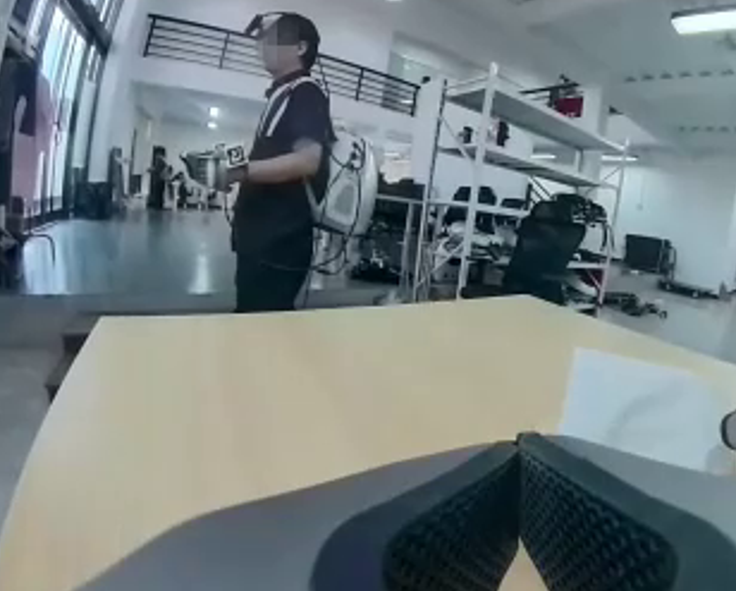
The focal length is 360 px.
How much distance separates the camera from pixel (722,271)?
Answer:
Somewhere near 347.3 centimeters.
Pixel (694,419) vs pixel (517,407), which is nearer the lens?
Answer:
The nearer one is pixel (694,419).
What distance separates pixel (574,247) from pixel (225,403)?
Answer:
Close to 213.5 centimeters.
